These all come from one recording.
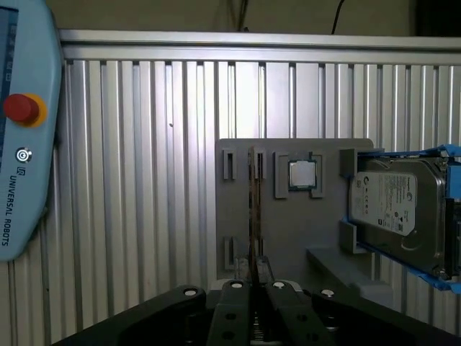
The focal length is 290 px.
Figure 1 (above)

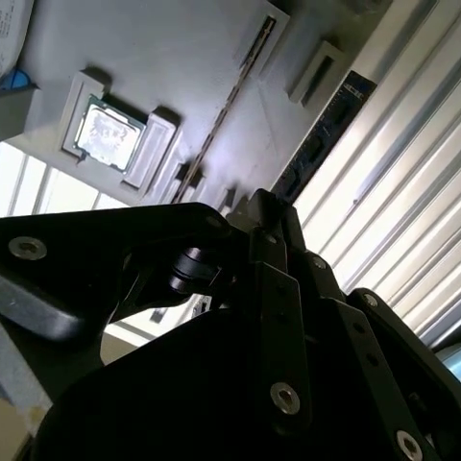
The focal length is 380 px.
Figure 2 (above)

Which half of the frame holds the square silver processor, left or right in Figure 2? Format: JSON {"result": "left"}
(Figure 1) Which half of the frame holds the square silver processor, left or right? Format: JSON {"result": "right"}
